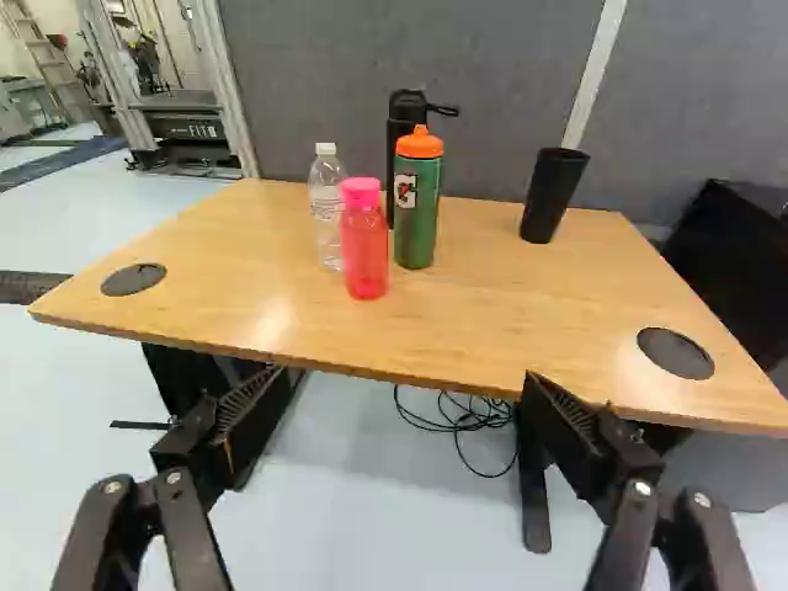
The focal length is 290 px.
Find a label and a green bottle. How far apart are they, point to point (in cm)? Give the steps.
Label: pixel (406, 184), depth ≈ 43.2 cm
Green bottle: pixel (420, 150), depth ≈ 40.4 cm
Offset across the image ≈ 3.9 cm
Depth offset = 43.2 - 40.4 = 2.8 cm
Distance = √(offset across the image² + depth offset²) = √(3.9² + 2.8²) = 4.8 cm
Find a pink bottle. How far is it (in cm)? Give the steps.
Pixel: (362, 224)
Opposite edges: (362, 177), (366, 298)
Span in the image = √((366 - 362)² + (298 - 177)²) = 121 px
Real span ≈ 16.8 cm
Depth = focal length × real span / span in the image = 290 × 16.8 / 121 = 40.3 cm
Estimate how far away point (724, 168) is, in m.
0.68
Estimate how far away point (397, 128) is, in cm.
51.7
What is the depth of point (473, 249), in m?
0.59
